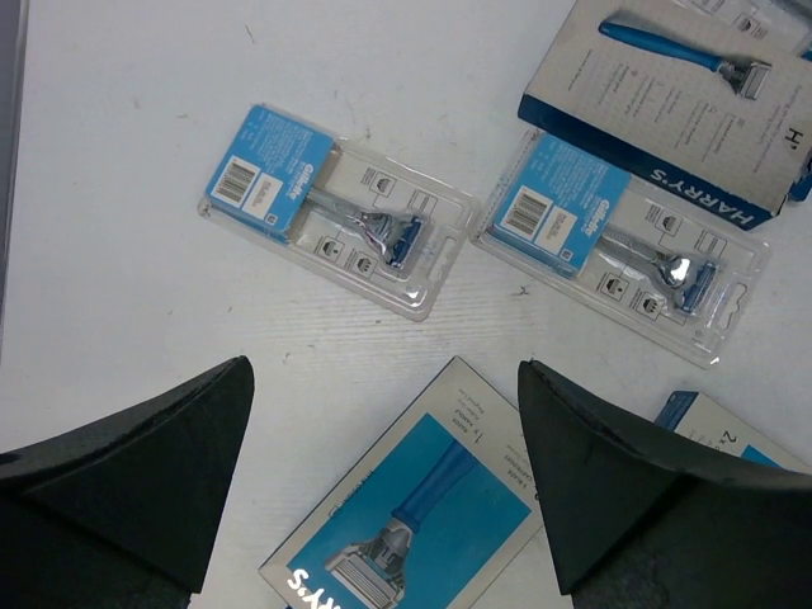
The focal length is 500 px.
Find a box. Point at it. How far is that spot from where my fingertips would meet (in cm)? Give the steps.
Where the fingertips would meet: at (386, 367), depth ≈ 14.9 cm
Box: at (435, 508), depth ≈ 31.2 cm
Ahead = object depth - fingertip depth = 31.2 - 14.9 = 16.3 cm
Right of the fingertips ≈ 2.5 cm
Down from the fingertips ≈ 10.8 cm
Distance = sqrt(ahead^2 + right^2 + down^2) = sqrt(16.3^2 + 2.5^2 + 10.8^2) = 19.7 cm
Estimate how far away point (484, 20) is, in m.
0.39
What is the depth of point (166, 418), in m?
0.10
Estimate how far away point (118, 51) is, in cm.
40.7
